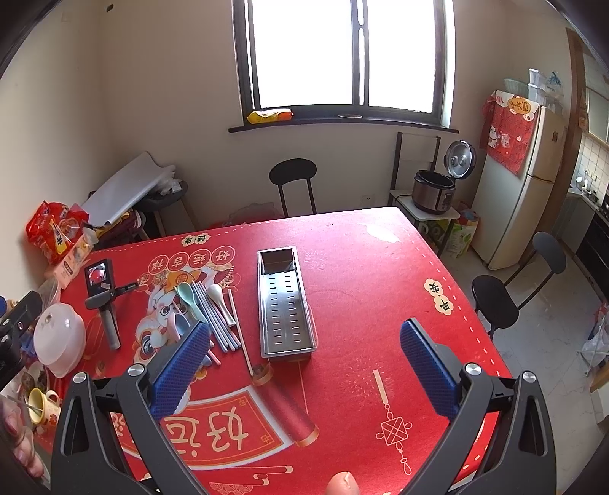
the metal tray located at x=286, y=305 depth:
0.52 m
the point at x=384, y=129 depth:
1.29 m
the point at x=359, y=174 depth:
1.49 m
